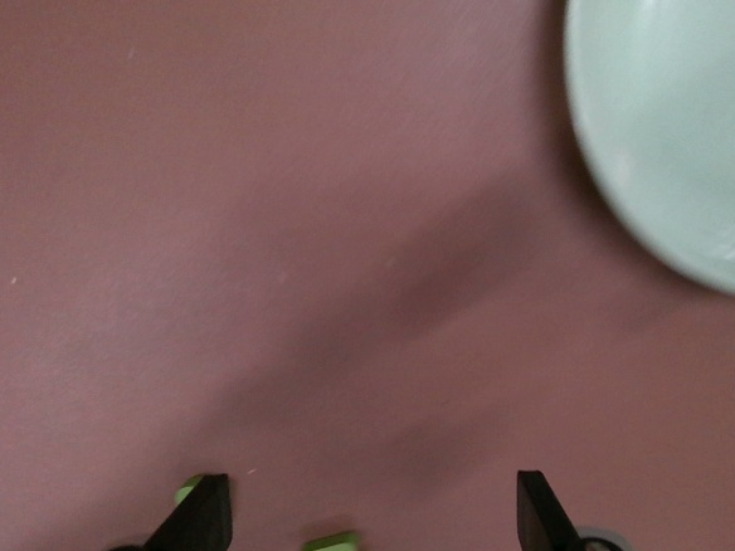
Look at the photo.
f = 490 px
Q: The mint green plate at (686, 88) sideways from the fingers: how far? [mm]
A: Right by 118 millimetres.
Q: How far must the end effector move forward until its tips are level with the mint green plate? [mm]
A: 35 millimetres.
Q: Find the gripper-frame vertical offset from the pointing axis to the mint green plate. [mm]
A: Up by 139 millimetres.
